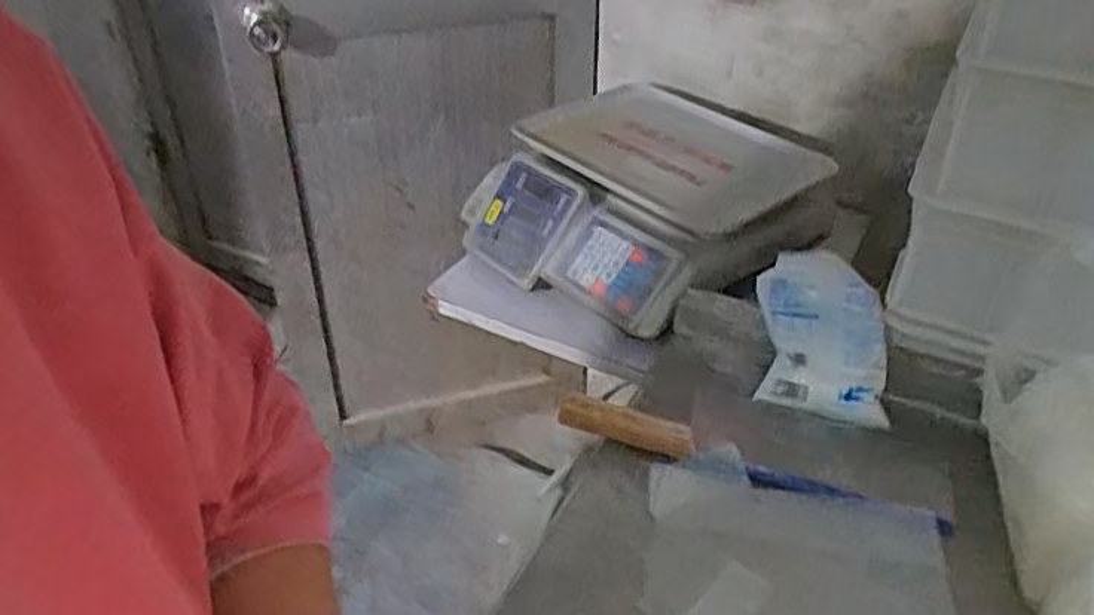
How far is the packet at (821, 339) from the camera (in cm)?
77.4
